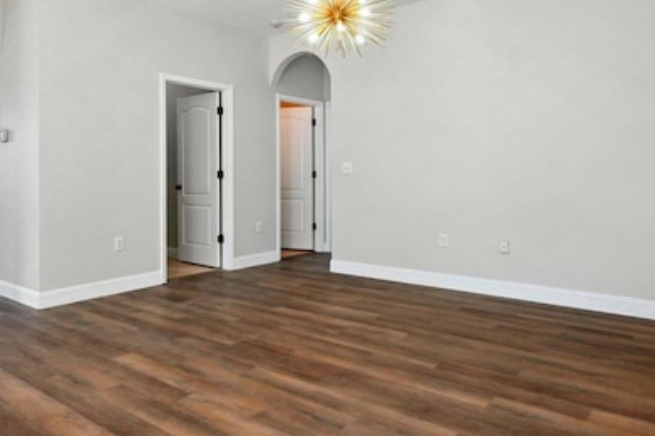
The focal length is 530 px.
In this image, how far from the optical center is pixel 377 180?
222 inches

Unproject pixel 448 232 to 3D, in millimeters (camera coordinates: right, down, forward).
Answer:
(1177, 130, 5168)

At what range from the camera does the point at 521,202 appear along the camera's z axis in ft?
15.4

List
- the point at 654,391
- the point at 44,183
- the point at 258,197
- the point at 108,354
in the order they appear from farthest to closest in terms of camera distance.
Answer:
the point at 258,197 > the point at 44,183 > the point at 108,354 > the point at 654,391

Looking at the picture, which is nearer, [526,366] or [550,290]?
[526,366]

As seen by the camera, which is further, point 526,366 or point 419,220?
point 419,220

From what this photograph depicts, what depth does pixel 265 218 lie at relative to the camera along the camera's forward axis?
22.0ft

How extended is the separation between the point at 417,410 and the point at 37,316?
10.8ft

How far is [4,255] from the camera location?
5.02 metres

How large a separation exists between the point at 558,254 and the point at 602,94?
1359 mm

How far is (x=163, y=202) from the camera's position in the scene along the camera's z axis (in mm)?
5483

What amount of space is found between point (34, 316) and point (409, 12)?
14.4 ft

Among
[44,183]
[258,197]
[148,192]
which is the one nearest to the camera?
[44,183]

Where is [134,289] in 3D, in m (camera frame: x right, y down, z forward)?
(-1.89, 0.69, 5.26)

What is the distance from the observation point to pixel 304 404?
2.68 m

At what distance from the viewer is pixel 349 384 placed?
9.60 ft

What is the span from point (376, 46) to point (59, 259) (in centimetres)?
368

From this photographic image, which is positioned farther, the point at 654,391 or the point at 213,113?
the point at 213,113

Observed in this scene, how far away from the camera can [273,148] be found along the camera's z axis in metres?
6.70

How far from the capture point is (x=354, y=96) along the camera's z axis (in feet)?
18.8

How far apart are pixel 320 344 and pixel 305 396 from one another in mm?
829

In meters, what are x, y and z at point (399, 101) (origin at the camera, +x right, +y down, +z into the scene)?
(0.74, -1.21, 5.41)

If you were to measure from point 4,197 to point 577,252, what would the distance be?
5.19m
